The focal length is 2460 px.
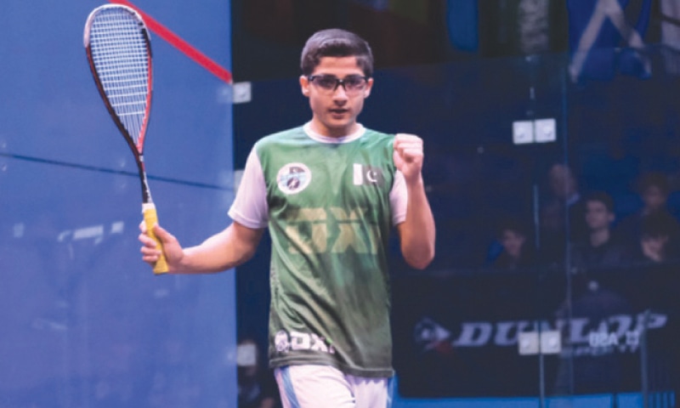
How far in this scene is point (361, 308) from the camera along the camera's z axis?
5355mm

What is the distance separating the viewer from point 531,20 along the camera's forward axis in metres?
9.95

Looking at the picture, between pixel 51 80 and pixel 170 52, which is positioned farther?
pixel 170 52

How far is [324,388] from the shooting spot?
17.2 feet

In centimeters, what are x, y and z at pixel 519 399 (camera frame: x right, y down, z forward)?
(72, 79, 992)

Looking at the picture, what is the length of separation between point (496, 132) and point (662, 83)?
737 millimetres

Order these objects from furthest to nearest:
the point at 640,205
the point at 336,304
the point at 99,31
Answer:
the point at 640,205, the point at 99,31, the point at 336,304

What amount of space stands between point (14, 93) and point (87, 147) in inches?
34.4

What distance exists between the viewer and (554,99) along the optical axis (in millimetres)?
9945

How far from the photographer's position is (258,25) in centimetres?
1088

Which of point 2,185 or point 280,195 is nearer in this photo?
point 280,195

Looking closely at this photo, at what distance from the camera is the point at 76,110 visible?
855 cm

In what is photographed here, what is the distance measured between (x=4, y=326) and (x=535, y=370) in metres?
2.87

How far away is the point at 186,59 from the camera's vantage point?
10203 mm

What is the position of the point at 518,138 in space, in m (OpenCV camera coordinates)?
(0.72, -0.26, 9.97)

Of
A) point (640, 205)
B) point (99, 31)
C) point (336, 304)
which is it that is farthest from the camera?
point (640, 205)

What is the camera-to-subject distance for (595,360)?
32.0ft

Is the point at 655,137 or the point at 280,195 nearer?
the point at 280,195

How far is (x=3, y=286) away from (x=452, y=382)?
9.33ft

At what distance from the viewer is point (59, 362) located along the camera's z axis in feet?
27.3

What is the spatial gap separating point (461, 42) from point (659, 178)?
44.5 inches

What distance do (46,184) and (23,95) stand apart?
1.29ft

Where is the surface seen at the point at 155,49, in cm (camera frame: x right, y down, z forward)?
(-73, -61, 970)
